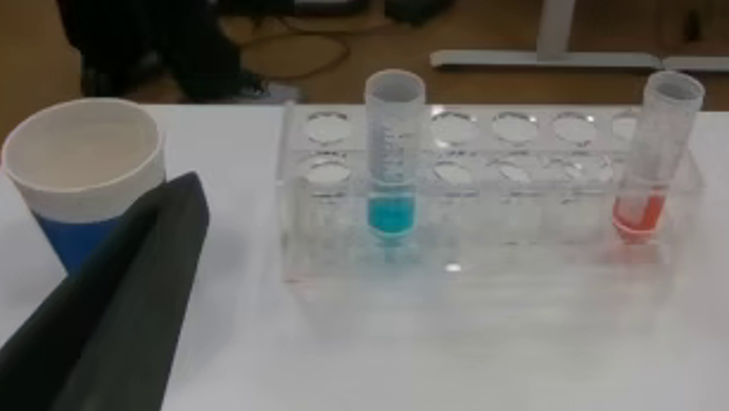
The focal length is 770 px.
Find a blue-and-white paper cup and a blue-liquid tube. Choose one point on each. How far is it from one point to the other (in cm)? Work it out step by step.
Blue-and-white paper cup: pixel (84, 153), depth ≈ 40.1 cm
Blue-liquid tube: pixel (395, 89), depth ≈ 39.2 cm
Gap across the image ≈ 16.7 cm
Depth gap = 40.1 - 39.2 = 0.9 cm
Straight-line distance = √(gap across the image² + depth gap²) = √(16.7² + 0.9²) = 16.7 cm
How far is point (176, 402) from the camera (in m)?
0.386
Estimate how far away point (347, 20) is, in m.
2.052
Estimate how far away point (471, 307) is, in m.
0.444
